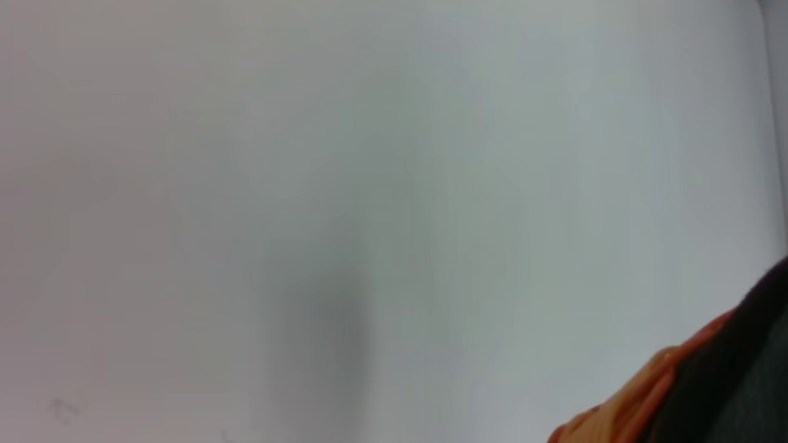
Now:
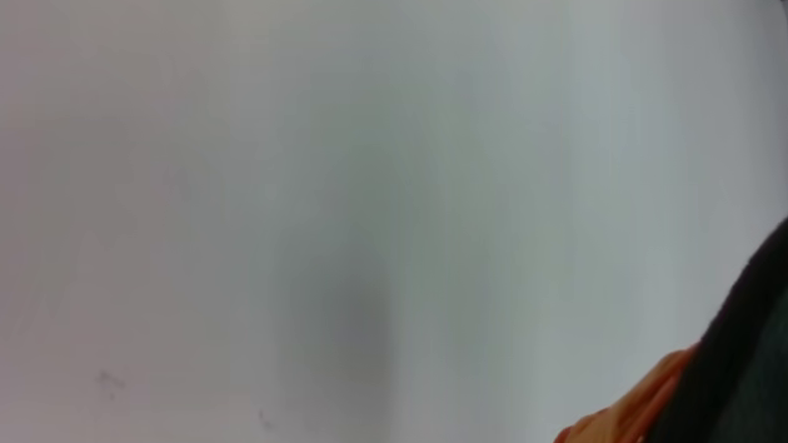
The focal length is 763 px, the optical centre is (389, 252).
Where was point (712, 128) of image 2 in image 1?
[690, 130]
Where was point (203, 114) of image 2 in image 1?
[159, 133]
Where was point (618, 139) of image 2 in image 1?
[593, 145]
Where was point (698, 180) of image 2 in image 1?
[677, 183]
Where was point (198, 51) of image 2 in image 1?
[153, 70]
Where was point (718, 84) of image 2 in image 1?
[696, 86]
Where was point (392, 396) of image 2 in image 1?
[361, 411]
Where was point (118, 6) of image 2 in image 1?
[68, 27]
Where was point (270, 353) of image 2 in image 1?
[233, 373]
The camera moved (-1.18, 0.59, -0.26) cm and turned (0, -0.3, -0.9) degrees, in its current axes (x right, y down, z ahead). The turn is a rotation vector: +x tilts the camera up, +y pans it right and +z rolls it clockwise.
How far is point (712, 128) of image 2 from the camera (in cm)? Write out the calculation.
Match in image 1: (690, 130)
Lens distortion: small
Without the rotation = (690, 130) rotated by (0, 0.3, 0.9) degrees = (697, 135)
Parallax in x = 697 - 712 = -15 px
Pixels from centre = 697 - 389 = 308 px
Depth = (focal length · move right - pixels from centre · move ahead) / parallax = (763 · (-1.18) - 308 · (-0.26)) / (-15) = (-900.34 - (-80.08)) / (-15) = -820.26 / (-15) = 54.7 cm
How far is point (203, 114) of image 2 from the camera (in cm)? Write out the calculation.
Match in image 1: (159, 133)
Lens distortion: small
Without the rotation = (159, 133) rotated by (0, 0.3, 0.9) degrees = (165, 130)
Parallax in x = 165 - 203 = -38 px
Pixels from centre = 165 - 389 = -224 px
Depth = (focal length · move right - pixels from centre · move ahead) / parallax = (763 · (-1.18) - (-224) · (-0.26)) / (-38) = (-900.34 - 58.24) / (-38) = -958.58 / (-38) = 25.2 cm
